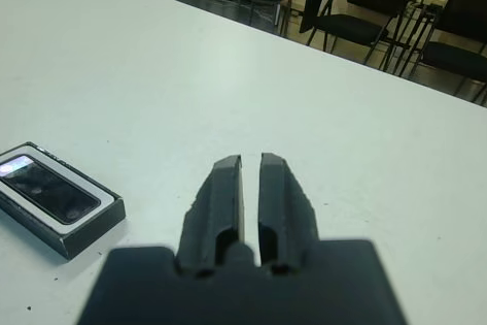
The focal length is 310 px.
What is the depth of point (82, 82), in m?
0.39
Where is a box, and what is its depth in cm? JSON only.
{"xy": [51, 176], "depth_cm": 22.8}
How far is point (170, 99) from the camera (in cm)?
38.9
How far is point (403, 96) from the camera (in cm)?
50.2
